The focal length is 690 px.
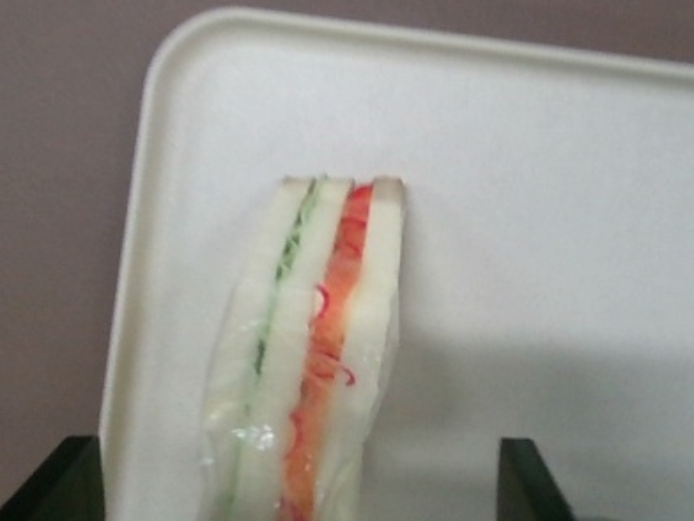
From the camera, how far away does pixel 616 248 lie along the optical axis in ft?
0.84

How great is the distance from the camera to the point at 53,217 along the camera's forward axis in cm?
27.5

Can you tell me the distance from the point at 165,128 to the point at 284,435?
136 millimetres

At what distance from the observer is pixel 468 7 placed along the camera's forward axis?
0.26 metres

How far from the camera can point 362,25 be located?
0.829 ft

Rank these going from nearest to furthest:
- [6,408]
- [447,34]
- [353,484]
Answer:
[353,484] < [447,34] < [6,408]

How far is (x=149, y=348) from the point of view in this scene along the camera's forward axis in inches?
10.68

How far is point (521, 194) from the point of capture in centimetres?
25.7

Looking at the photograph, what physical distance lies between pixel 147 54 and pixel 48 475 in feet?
0.61

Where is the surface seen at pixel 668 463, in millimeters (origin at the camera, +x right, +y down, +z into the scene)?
(120, 76, 258)

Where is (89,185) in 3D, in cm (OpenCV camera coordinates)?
(-10.2, -3.0, 27.3)

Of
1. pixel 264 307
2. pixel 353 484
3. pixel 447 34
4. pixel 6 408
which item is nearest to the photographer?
pixel 353 484

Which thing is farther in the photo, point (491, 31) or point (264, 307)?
point (491, 31)

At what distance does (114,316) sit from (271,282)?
7.6cm

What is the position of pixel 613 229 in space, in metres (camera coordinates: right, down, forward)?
(0.100, -0.012, 0.255)

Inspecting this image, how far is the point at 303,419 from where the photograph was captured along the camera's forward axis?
18.9 centimetres

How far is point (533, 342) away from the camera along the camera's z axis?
260 mm

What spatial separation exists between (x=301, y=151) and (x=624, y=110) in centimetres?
12.2

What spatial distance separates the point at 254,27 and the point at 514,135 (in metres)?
0.11

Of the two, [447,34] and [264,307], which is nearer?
[264,307]

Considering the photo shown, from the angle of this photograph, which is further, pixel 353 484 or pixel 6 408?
pixel 6 408

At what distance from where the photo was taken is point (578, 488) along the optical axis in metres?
0.26

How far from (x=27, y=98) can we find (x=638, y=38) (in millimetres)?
239
